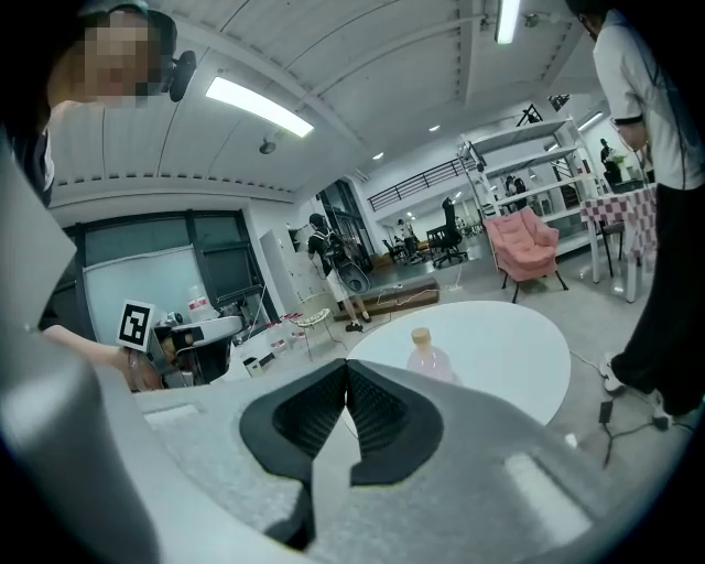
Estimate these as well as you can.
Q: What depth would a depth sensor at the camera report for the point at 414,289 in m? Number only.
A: 2.50
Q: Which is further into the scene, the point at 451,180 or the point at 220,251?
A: point at 451,180
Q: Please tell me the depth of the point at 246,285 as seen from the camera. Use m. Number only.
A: 2.66
